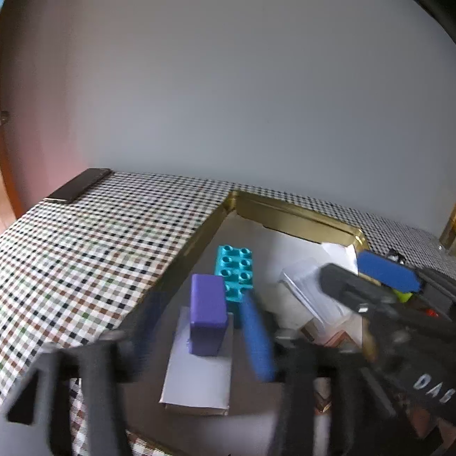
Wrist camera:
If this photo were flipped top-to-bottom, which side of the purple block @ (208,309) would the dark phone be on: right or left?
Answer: left
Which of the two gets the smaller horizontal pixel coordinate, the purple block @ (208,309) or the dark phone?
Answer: the dark phone
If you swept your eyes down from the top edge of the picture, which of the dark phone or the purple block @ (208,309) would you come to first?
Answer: the dark phone
